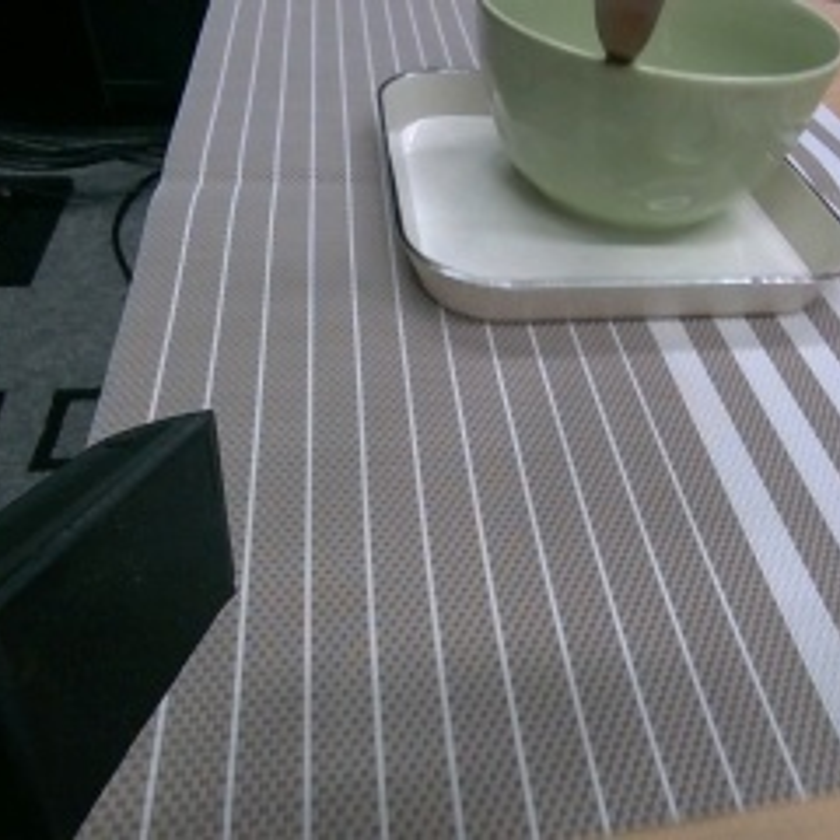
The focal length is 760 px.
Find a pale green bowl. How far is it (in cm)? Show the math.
Position in the image: (642, 141)
Edge pixels: (495, 113), (810, 113)
Span in the image = 810 - 495 = 315 px
Physical span ~ 9.7 cm
Depth = focal length * physical span / span in the image = 760 * 9.7 / 315 = 23.4 cm
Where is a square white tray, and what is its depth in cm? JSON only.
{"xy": [516, 260], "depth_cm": 24.9}
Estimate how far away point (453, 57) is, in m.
0.375
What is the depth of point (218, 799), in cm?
13.0
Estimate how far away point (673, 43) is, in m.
0.300
